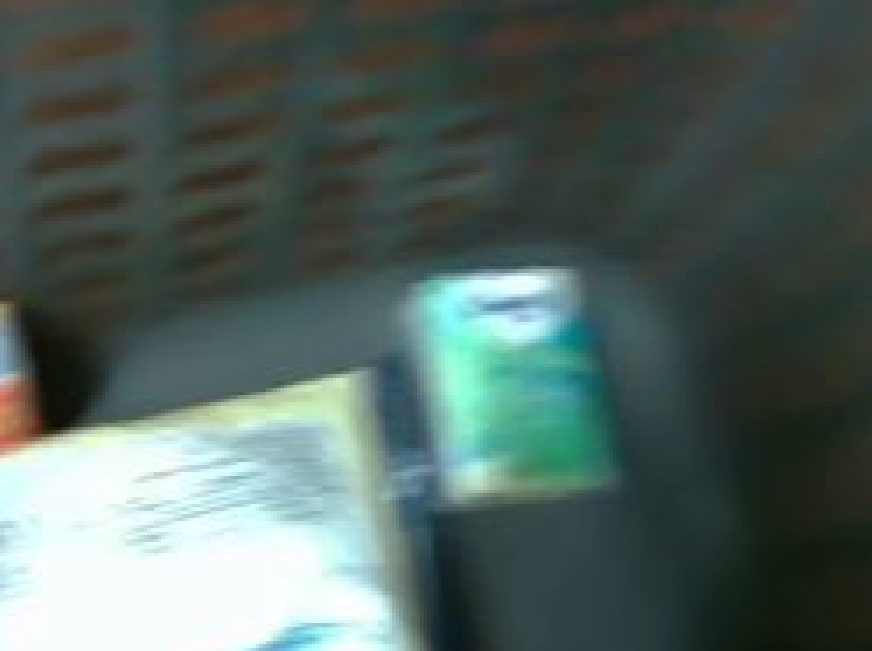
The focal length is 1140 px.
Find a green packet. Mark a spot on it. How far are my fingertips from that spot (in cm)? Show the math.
Where the fingertips would meet: pixel (374, 643), depth: about 9.5 cm
Green packet: pixel (499, 323), depth: about 37.7 cm
Ahead = object depth - fingertip depth = 37.7 - 9.5 = 28.2 cm
Right of the fingertips: about 3.8 cm
Down from the fingertips: about -0.6 cm
Straight-line distance = sqrt(ahead^2 + right^2 + down^2) = sqrt(28.2^2 + 3.8^2 + (-0.6)^2) = 28.5 cm
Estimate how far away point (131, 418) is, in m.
0.359
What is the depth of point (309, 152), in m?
0.299
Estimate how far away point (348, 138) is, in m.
0.298
